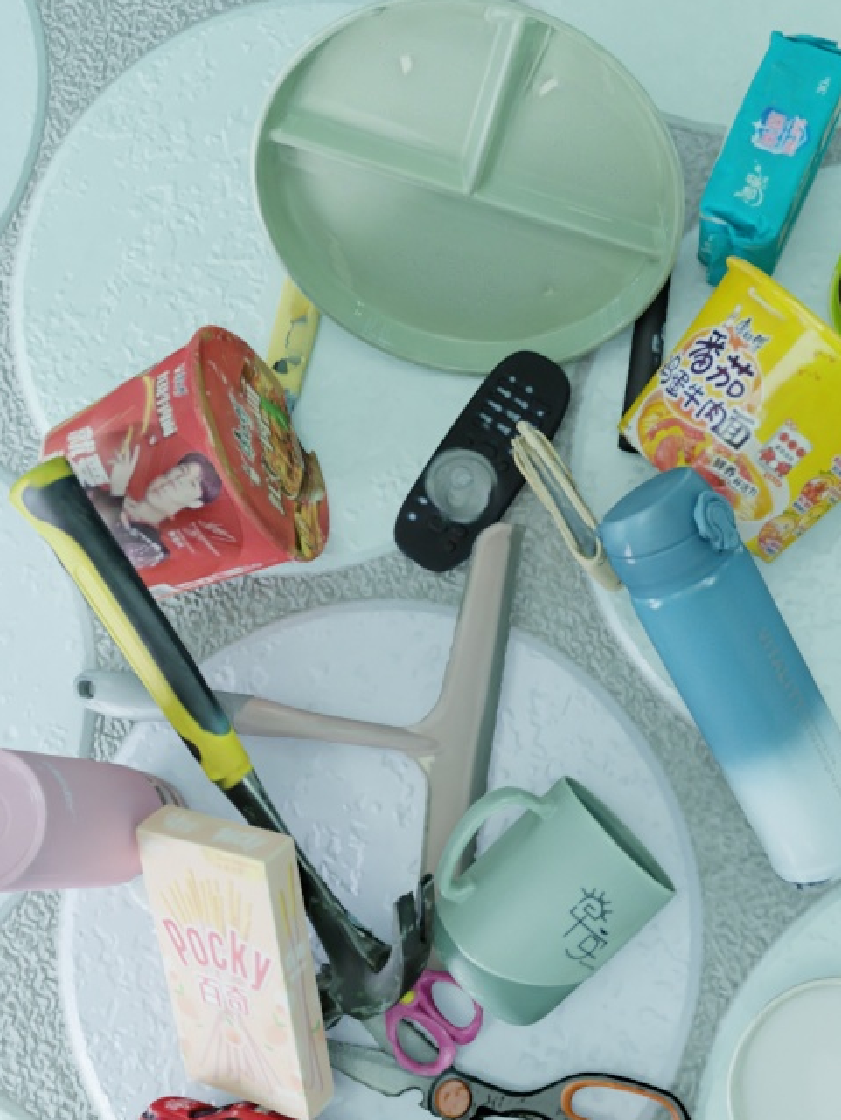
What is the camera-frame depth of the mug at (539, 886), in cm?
81.3
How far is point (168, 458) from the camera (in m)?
0.812
